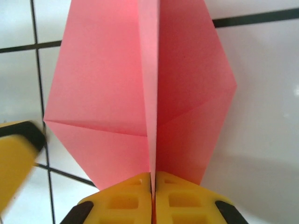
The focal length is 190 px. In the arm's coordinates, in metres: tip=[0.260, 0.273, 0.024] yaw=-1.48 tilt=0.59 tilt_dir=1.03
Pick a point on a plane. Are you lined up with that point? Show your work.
Plane: at (102, 88)
Going straight down, the gripper lands at: (165, 170)
Gap right in the picture ~ -0.025 m
Gap up in the picture ~ 0.047 m
Picture right, in the arm's axes = (cos(yaw), sin(yaw)) = (cos(-1.48), sin(-1.48)) = (0.091, -0.996)
Picture up, in the arm's axes = (-sin(yaw), cos(yaw)) = (0.996, 0.091)
Move = gap right * picture right + gap up * picture up = -0.025 * (0.091, -0.996) + 0.047 * (0.996, 0.091) = (0.045, 0.029) m
New position = tip + move = (0.260, 0.273) + (0.045, 0.029) = (0.305, 0.302) m
Distance to move = sqrt(0.045**2 + 0.029**2) = 0.054 m
Lined up (within 0.02 m)? 0.054 >= 0.02, so no
